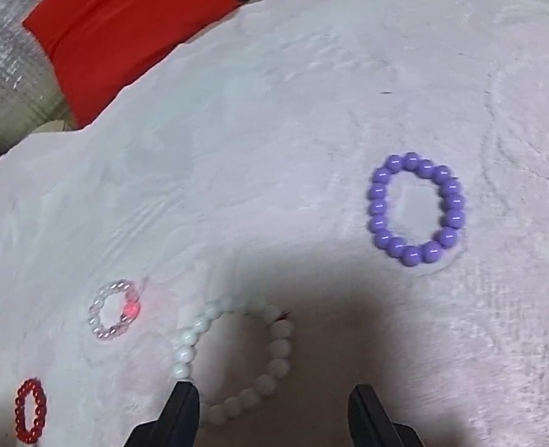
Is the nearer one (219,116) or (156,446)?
(156,446)

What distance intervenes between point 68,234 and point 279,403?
12.18 inches

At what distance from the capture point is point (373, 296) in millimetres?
165

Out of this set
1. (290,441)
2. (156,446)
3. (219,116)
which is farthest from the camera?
(219,116)

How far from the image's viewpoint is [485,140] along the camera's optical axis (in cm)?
17.9

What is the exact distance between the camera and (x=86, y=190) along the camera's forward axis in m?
0.395

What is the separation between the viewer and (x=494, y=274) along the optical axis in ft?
0.466

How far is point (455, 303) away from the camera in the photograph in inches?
5.69

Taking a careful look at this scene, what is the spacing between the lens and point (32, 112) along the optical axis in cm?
88.3

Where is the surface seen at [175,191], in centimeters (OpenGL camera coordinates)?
(-7.6, 2.6, -28.3)

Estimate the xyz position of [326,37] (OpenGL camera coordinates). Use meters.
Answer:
(0.047, 0.174, -0.315)

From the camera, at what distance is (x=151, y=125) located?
0.387 m

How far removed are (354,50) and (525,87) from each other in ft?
0.461

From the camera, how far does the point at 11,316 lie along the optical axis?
1.157 ft

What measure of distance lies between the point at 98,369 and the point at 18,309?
0.694 feet

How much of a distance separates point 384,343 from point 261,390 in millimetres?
60

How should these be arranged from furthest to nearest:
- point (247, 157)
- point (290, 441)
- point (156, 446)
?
point (247, 157) → point (290, 441) → point (156, 446)

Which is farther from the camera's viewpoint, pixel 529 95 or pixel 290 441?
pixel 529 95

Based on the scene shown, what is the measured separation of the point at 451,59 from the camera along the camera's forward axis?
22.6 cm

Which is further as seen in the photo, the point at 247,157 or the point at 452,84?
the point at 247,157

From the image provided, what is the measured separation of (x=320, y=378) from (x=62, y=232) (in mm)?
341

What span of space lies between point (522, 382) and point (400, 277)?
73 mm

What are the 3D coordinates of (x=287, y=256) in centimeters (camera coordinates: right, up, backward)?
(0.7, -1.8, -19.9)
